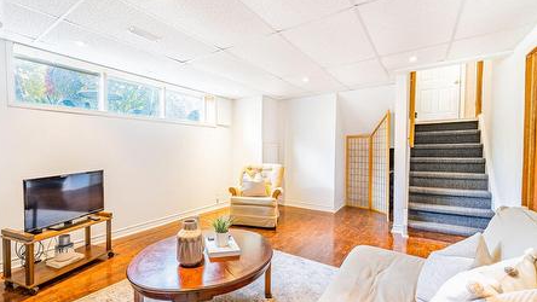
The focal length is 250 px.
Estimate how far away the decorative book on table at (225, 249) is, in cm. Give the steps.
Opposite edges: (205, 248), (239, 246)
Physical size ≈ 25.8 cm
Size in pixels = √((239 - 205)² + (248 - 246)²) = 34 px
Depth = focal length × physical size / size in pixels = 250 × 25.8 / 34 = 189.7 cm
